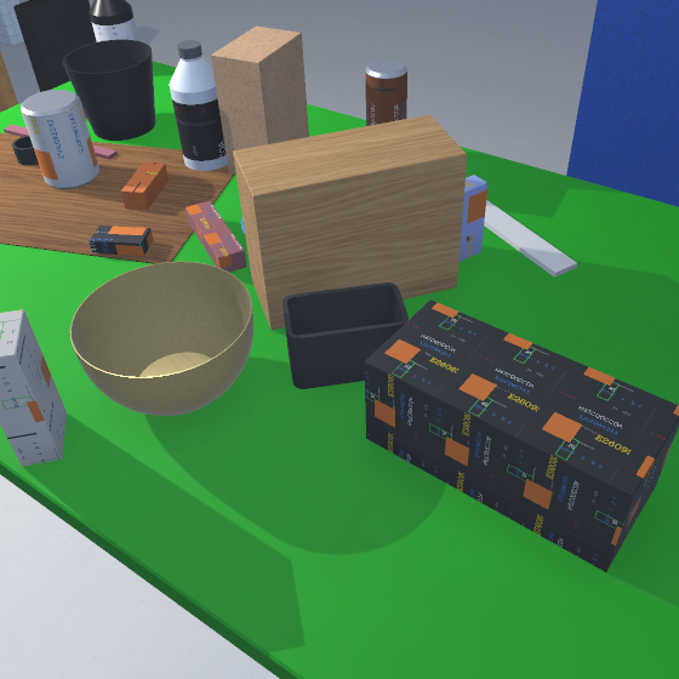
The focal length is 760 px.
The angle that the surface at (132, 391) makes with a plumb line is 5°.
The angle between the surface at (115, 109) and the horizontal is 81°.
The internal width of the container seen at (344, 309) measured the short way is 5.5 cm.
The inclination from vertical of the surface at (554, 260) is 90°.
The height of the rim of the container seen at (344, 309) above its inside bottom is 6.0 cm.
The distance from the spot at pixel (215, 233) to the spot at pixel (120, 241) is 11.2 cm.
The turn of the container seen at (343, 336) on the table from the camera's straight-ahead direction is 83°.
